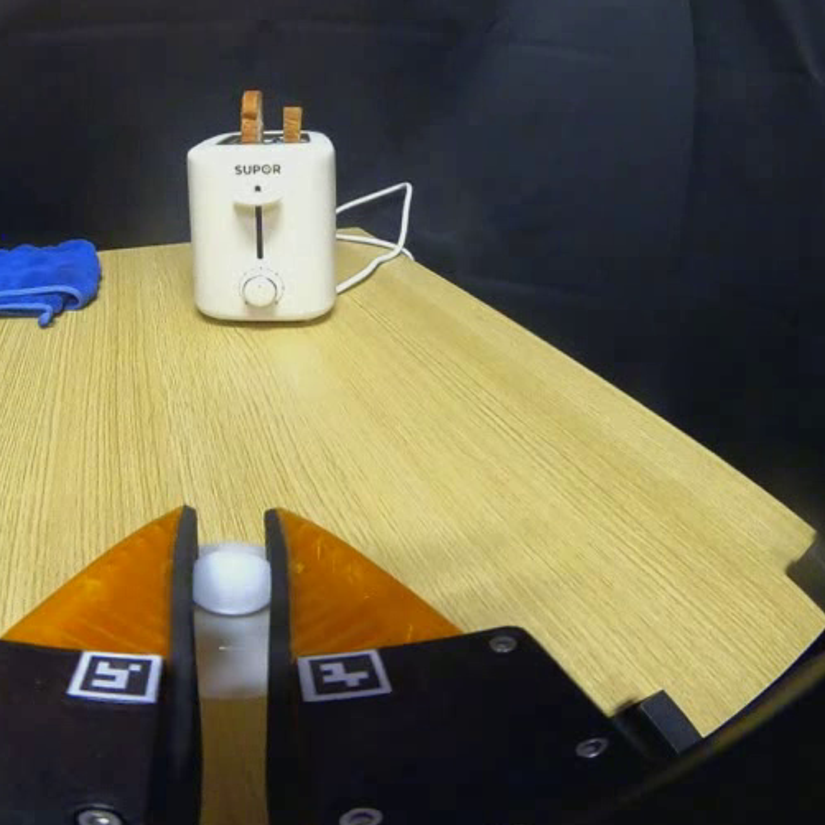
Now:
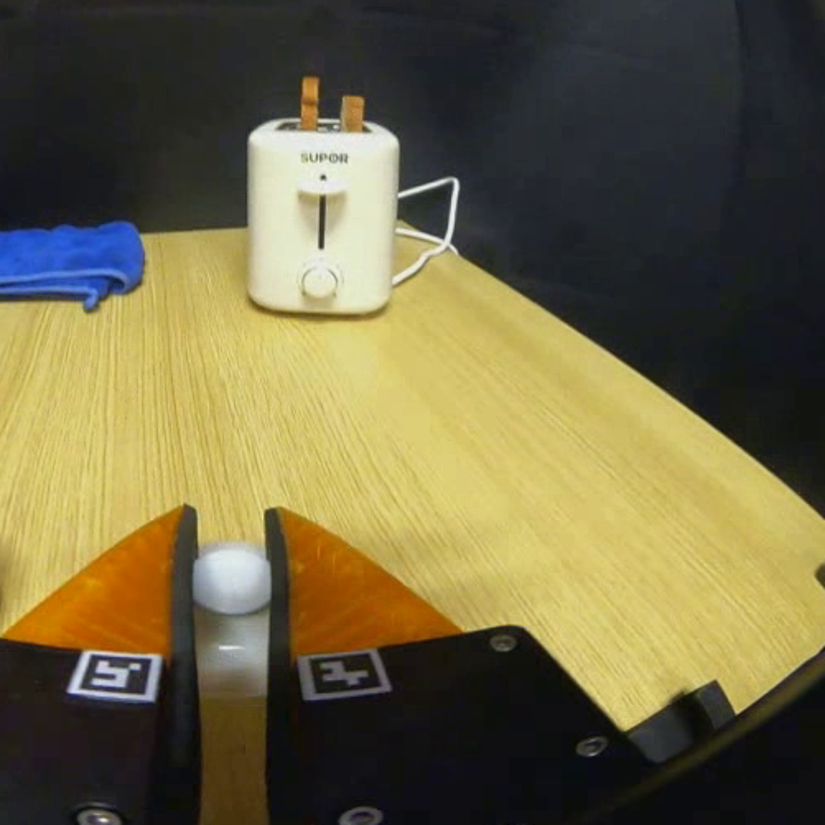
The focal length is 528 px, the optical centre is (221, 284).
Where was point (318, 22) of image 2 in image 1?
[263, 35]
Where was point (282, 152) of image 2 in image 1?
[218, 165]
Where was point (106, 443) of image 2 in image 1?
[49, 449]
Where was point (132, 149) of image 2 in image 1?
[86, 167]
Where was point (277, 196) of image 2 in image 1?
[215, 209]
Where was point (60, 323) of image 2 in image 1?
[15, 338]
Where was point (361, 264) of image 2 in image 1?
[301, 271]
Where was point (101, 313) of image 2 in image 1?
[55, 328]
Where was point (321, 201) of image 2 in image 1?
[257, 212]
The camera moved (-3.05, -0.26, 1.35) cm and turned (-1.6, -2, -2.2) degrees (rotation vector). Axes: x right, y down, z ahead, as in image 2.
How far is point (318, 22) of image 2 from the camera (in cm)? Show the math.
Same point in image 1: (263, 35)
Lens distortion: too large to triangulate
Depth by eye ≈ 52.9 cm
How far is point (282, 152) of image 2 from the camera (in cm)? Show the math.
Same point in image 1: (218, 165)
Lens distortion: too large to triangulate
Depth by eye ≈ 39.1 cm
